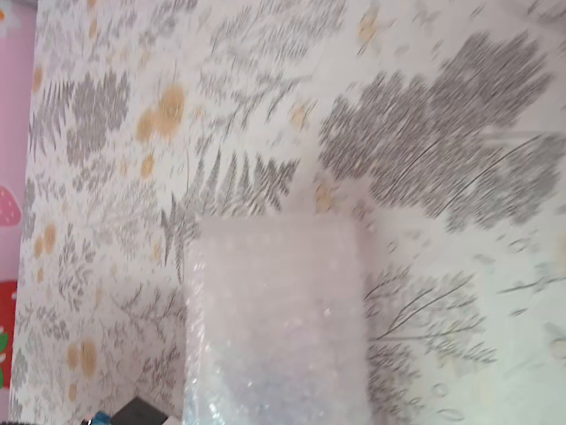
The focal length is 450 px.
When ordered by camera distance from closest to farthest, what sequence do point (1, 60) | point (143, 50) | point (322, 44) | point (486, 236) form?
point (486, 236) < point (322, 44) < point (143, 50) < point (1, 60)

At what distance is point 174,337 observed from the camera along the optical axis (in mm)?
374

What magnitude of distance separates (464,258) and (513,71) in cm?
8.4

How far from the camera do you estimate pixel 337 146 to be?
0.296 m

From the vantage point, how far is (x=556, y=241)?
0.706 ft

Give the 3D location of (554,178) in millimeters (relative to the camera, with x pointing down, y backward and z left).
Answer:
(-12, -220, -116)

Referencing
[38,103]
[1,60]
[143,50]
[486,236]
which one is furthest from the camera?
[1,60]

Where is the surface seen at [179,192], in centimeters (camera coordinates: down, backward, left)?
(-1.6, -39.6, 9.4)

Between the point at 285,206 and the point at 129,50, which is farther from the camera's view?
the point at 129,50

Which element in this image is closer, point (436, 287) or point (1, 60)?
point (436, 287)

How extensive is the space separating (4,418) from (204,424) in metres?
0.688

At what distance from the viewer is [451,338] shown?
0.235 meters

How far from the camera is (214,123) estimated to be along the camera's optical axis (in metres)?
0.377

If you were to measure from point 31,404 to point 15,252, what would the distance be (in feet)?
0.827

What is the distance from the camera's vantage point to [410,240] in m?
0.256

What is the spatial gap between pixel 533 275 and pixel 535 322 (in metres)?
0.019

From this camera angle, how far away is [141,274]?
0.419 meters

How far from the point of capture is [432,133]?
0.846ft

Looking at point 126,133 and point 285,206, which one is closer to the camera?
point 285,206

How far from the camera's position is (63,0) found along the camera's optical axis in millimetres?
622

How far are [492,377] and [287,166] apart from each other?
171 mm

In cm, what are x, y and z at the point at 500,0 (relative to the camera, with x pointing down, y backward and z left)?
(-9.3, -24.7, -10.2)

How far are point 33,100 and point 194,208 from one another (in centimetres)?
44.9
